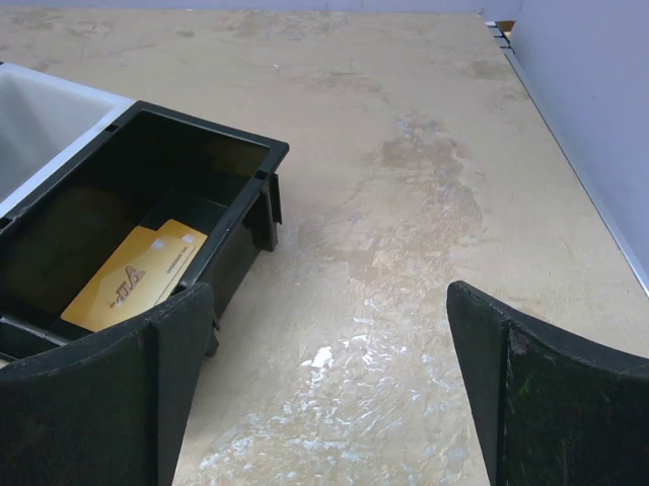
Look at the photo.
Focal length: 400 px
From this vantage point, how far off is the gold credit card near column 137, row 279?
about 280 mm
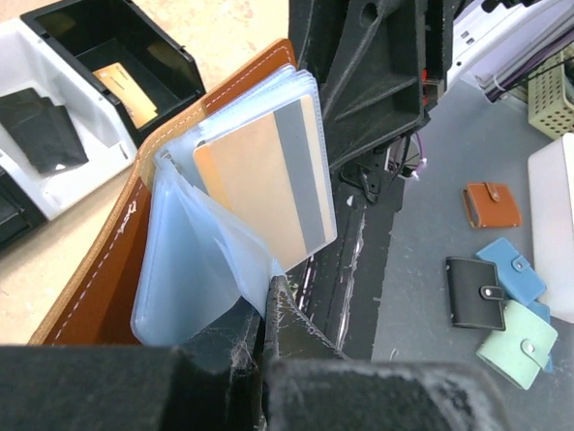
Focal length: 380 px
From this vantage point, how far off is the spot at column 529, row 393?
about 543 mm
